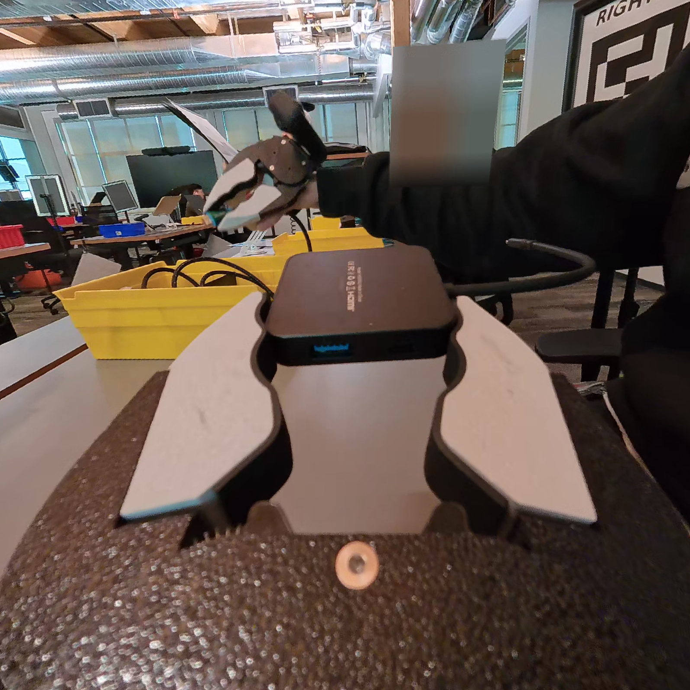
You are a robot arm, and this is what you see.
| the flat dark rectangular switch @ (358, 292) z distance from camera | 12 cm |
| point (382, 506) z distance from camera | 24 cm |
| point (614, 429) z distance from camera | 34 cm |
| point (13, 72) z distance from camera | 481 cm |
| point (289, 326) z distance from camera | 11 cm |
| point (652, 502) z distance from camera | 6 cm |
